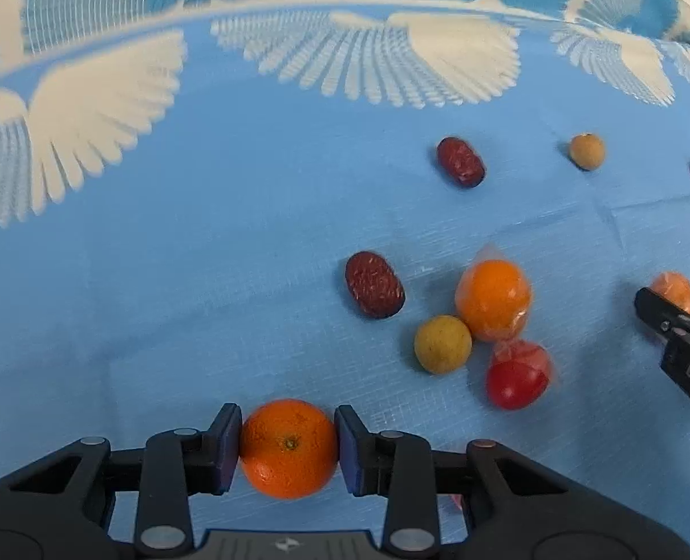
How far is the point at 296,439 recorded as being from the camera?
0.411 feet

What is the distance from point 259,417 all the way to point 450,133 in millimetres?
221

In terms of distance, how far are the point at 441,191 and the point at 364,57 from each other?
0.460 ft

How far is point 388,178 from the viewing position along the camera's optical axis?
0.795ft

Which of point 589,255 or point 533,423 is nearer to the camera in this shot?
point 533,423

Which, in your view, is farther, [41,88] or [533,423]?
[41,88]

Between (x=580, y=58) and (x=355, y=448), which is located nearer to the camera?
(x=355, y=448)

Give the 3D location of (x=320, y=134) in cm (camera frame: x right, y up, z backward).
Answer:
(-1.4, 9.1, -25.5)

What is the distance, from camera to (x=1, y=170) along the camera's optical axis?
0.220 meters

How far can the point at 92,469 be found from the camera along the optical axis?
0.070m

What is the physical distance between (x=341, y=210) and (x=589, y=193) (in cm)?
17.9

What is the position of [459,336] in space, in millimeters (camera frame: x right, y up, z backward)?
(52, -25, -185)

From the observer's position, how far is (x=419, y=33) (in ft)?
1.073

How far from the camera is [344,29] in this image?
31.5 centimetres

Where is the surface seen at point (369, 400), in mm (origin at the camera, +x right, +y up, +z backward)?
(11, -53, -182)

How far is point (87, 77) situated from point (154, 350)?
0.765 feet

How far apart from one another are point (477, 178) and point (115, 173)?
21.8cm

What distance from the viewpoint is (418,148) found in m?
0.257

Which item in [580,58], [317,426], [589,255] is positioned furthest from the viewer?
[580,58]

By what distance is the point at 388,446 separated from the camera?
99 millimetres

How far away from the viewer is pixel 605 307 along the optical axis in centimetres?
21.8

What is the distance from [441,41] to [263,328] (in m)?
0.296

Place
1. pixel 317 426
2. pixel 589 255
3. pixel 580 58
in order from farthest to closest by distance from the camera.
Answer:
pixel 580 58 → pixel 589 255 → pixel 317 426
